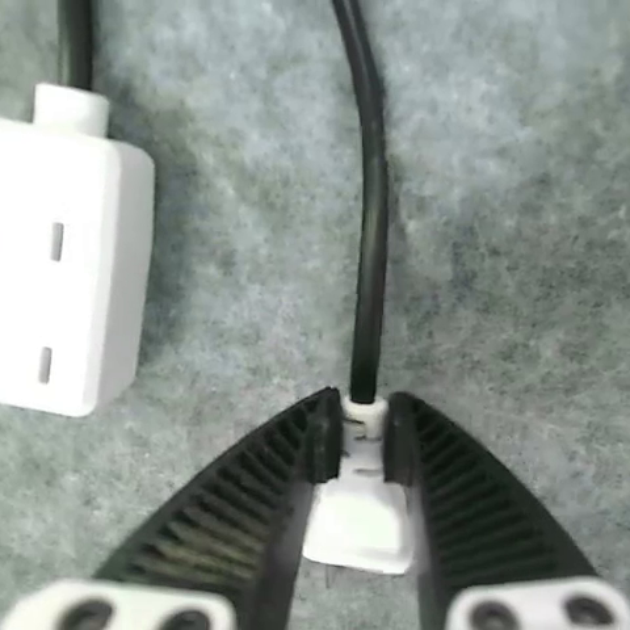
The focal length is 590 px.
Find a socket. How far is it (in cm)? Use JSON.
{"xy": [42, 303], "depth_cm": 11.0}
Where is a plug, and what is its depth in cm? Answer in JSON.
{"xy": [355, 520], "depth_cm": 13.1}
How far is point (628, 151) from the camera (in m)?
0.118
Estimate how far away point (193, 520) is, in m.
0.088
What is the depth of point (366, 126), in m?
0.115
